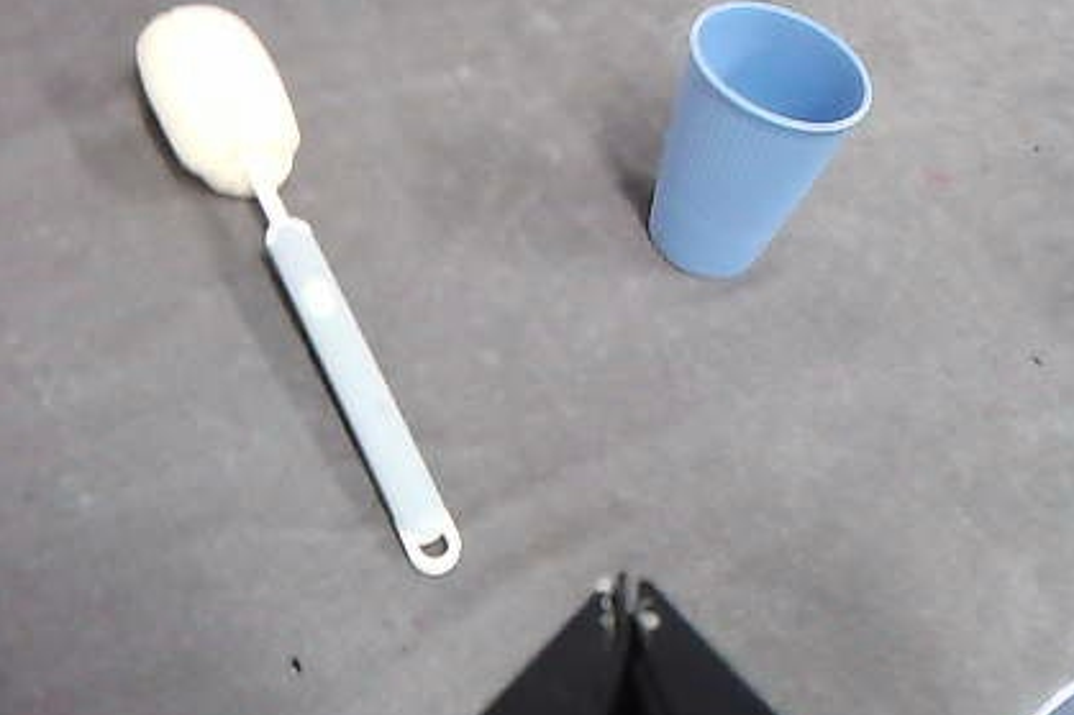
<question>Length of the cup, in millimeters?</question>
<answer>The object referred to as the cup is roughly 122mm long.</answer>
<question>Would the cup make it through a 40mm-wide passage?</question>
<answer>No</answer>
